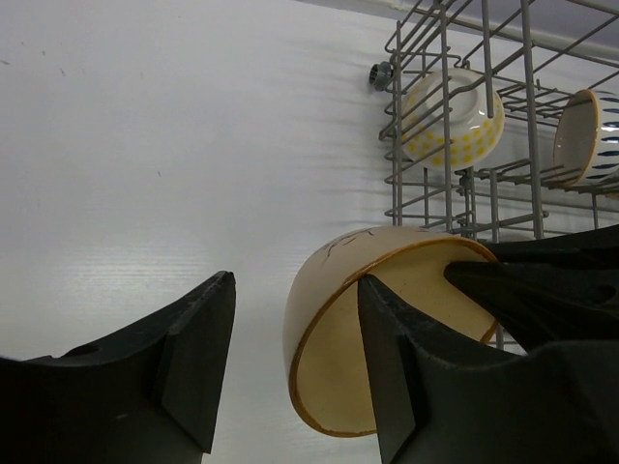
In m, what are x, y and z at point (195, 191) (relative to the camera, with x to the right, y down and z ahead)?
(-0.129, -0.050, 0.418)

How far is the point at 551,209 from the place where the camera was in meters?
0.527

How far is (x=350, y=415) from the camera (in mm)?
181

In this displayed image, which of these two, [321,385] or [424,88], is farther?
[424,88]

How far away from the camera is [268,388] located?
1.316 ft

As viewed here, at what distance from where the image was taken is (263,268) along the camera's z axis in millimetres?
423

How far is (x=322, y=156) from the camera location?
46.7cm

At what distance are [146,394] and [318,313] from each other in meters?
0.076

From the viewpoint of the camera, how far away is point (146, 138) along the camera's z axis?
16.25 inches

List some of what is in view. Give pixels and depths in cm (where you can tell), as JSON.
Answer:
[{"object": "striped bowl", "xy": [580, 135], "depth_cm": 43.6}, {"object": "yellow-dotted bowl", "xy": [455, 127]}]

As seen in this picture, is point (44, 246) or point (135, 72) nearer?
point (44, 246)

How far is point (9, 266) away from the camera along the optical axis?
358mm

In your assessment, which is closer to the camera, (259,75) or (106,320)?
(106,320)

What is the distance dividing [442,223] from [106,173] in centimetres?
39.5

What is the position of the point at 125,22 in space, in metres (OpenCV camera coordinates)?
(-0.214, -0.245, 0.426)

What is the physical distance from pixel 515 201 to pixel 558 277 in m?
0.424

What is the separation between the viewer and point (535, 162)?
0.804 feet

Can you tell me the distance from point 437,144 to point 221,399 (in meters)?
0.354
